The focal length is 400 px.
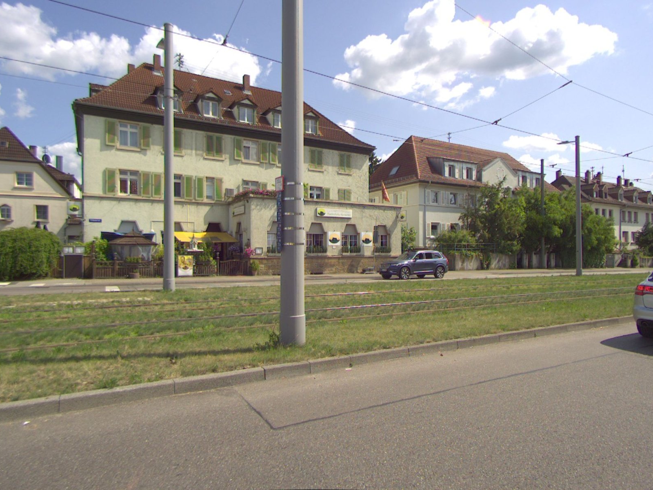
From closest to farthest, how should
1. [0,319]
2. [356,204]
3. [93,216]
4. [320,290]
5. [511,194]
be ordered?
1. [0,319]
2. [320,290]
3. [93,216]
4. [356,204]
5. [511,194]

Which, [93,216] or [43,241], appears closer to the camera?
[43,241]

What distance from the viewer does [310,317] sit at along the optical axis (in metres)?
8.41

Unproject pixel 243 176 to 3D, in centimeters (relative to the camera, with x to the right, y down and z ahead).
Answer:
(-625, -498, 3027)

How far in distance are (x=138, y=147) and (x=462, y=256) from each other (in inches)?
1078

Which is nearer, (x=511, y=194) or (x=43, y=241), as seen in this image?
(x=43, y=241)

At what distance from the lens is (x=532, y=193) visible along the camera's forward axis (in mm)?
43304

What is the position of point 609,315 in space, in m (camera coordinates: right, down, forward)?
(6.11, 1.45, 8.78)

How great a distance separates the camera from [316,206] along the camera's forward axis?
2826cm

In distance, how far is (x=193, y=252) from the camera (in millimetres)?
24633

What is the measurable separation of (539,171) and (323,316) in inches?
1595

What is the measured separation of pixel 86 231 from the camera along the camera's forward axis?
24.9m

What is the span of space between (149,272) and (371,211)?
16247 millimetres

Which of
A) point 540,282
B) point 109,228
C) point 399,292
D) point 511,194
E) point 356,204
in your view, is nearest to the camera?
point 399,292

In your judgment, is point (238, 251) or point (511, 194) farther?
point (511, 194)

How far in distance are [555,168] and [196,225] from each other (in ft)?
185

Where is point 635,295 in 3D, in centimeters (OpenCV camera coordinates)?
(499, 79, 659)

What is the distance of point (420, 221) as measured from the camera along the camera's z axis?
39.6 metres

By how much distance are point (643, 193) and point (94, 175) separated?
254 ft

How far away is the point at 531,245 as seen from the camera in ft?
134

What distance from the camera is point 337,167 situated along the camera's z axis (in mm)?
34652

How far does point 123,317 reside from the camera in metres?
8.20

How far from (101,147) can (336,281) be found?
18.7 metres
